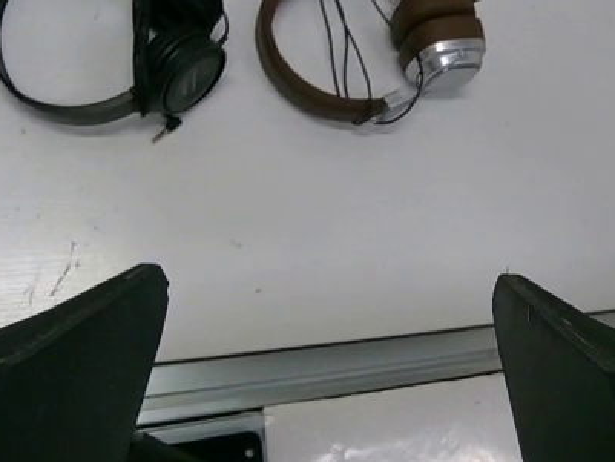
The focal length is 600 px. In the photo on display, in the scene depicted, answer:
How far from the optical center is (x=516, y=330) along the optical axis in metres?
0.126

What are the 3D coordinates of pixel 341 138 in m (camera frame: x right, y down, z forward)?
(0.030, -0.081, 0.530)

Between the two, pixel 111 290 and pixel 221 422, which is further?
pixel 221 422

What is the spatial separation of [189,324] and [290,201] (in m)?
0.127

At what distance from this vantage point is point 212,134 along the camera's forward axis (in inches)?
19.36

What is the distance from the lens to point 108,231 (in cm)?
45.0

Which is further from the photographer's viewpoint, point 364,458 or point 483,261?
point 483,261

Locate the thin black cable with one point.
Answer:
(350, 39)

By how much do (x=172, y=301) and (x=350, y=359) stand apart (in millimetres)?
148

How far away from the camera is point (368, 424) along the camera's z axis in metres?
0.476

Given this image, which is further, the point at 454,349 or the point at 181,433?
the point at 454,349

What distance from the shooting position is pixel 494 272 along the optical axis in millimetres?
553

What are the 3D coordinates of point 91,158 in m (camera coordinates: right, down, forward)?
(-0.160, -0.054, 0.456)

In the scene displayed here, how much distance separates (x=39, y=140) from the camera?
1.466 ft

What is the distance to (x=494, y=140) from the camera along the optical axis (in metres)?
0.586

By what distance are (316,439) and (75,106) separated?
299 mm

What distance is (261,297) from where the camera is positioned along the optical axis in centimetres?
47.7

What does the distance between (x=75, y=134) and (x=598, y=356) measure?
436mm
